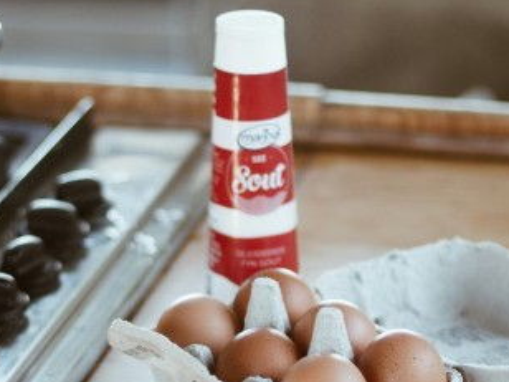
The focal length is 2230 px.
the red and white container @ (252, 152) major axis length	15.2 cm.
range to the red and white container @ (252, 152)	117.2 cm.
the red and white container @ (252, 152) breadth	4.2 cm.
